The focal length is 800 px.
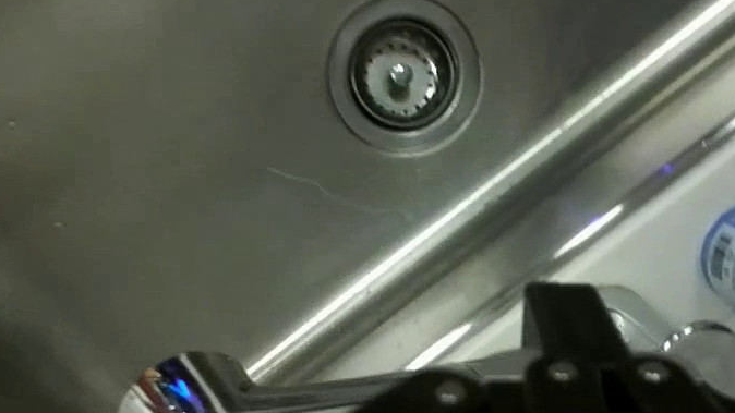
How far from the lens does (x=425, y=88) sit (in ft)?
1.97

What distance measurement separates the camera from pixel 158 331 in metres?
0.62

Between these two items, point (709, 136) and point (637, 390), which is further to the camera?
point (709, 136)

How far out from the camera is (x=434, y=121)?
604mm

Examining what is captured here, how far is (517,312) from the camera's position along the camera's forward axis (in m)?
0.50

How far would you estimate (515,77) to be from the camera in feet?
1.97

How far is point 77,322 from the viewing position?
61.3cm

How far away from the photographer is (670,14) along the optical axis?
0.59 m

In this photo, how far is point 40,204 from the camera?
592mm

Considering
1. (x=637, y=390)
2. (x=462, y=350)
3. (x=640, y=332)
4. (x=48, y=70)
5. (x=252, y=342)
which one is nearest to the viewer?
(x=637, y=390)

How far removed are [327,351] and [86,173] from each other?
21.6 cm

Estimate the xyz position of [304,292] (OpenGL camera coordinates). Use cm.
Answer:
(-4.8, -6.7, -61.8)

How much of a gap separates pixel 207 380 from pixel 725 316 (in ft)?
1.13

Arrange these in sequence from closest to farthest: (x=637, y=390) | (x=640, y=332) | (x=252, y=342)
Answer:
(x=637, y=390) → (x=640, y=332) → (x=252, y=342)

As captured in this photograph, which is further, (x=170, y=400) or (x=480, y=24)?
(x=480, y=24)

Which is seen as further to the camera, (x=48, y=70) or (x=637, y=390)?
(x=48, y=70)

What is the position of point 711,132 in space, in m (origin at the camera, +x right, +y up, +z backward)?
(0.223, 0.048, -0.510)

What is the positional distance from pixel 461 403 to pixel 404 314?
47.5cm

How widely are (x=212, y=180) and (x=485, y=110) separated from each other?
210mm

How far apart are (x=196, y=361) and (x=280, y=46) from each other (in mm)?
307

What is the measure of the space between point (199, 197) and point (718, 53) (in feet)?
1.29

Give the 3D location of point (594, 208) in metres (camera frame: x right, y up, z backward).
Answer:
(0.165, -0.002, -0.570)

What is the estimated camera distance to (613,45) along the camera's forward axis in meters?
0.60
